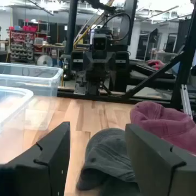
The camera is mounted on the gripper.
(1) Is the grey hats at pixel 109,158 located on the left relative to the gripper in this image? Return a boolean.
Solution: false
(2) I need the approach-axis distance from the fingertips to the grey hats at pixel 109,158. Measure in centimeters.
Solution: 16.6 centimeters or so.
